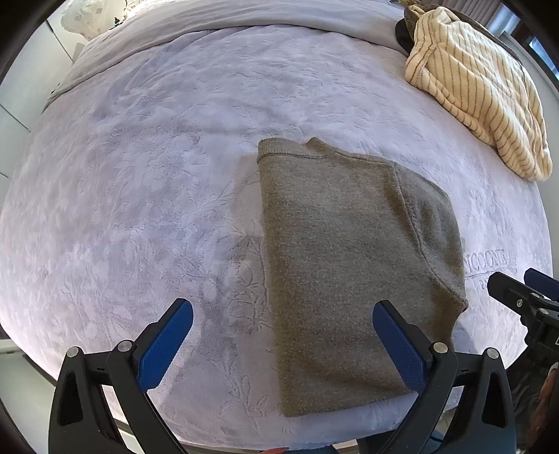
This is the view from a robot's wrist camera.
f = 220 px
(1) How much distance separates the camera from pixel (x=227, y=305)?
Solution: I'd say 0.234 m.
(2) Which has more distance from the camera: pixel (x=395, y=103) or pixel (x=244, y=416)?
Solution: Pixel (x=395, y=103) is further away.
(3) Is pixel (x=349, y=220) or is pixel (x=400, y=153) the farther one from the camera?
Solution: Pixel (x=400, y=153) sits farther back.
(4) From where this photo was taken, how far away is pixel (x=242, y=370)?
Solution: That's 0.211 m.
